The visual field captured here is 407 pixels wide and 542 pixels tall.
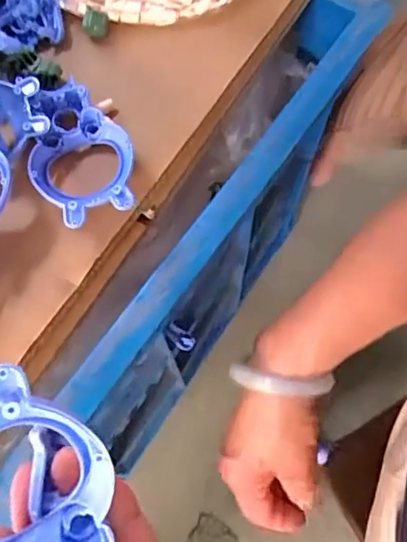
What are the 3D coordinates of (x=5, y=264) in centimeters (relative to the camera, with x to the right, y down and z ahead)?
(-11.3, -0.5, 31.5)

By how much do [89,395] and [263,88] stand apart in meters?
0.26

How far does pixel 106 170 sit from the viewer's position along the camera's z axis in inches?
13.32

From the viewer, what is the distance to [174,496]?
70.4 cm

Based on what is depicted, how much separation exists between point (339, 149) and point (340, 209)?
13.5 cm

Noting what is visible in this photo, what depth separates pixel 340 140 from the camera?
0.65 m

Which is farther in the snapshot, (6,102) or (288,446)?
(288,446)

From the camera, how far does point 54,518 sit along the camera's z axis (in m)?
0.20

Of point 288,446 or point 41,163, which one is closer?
point 41,163

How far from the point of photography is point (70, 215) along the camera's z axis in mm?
302

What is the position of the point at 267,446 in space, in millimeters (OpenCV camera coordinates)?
(40, 108, 374)

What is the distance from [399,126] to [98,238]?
35.1cm

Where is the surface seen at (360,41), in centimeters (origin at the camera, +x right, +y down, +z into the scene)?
(11.5, -16.7, 38.5)

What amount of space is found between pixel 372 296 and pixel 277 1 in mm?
220

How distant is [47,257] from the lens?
31.9cm

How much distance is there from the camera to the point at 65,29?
35.8cm

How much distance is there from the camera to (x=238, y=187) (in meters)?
0.36

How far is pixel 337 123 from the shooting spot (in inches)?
25.56

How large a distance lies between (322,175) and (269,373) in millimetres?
447

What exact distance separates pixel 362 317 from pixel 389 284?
0.03 meters
